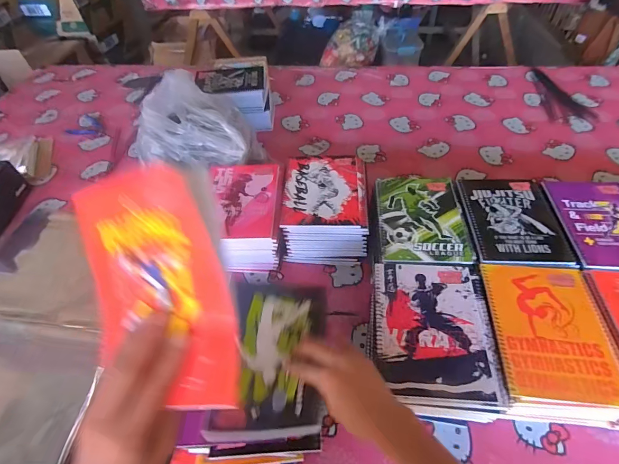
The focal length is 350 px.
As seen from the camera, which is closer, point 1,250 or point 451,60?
point 1,250

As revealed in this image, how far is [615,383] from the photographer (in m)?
0.456

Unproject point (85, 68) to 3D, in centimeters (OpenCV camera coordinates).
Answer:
(-89.6, -65.8, 141.7)

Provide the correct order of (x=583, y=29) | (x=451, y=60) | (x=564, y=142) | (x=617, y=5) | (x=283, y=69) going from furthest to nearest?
1. (x=451, y=60)
2. (x=583, y=29)
3. (x=617, y=5)
4. (x=283, y=69)
5. (x=564, y=142)

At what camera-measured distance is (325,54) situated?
234.9cm

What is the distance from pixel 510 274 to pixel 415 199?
212 mm

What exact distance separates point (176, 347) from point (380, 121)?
917 millimetres

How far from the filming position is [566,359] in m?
0.479

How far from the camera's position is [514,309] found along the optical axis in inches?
20.54

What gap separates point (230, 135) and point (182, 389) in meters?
0.550

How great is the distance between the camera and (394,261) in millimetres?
590

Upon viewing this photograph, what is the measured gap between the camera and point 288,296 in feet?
1.784

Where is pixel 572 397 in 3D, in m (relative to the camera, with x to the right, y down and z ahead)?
(0.339, 0.212, 0.454)

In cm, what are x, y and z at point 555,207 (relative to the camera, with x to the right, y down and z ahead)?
(46.4, -4.7, 64.5)

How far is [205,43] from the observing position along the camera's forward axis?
2.476m

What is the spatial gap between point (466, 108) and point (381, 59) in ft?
4.963

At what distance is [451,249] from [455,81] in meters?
0.835

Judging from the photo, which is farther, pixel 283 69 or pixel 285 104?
pixel 283 69

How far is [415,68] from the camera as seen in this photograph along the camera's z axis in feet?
4.077

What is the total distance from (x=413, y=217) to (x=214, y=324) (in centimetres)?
44.3

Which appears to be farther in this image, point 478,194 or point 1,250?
point 1,250

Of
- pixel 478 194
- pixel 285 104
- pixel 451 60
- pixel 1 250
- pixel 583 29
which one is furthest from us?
pixel 451 60

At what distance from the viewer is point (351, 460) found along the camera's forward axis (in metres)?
0.522
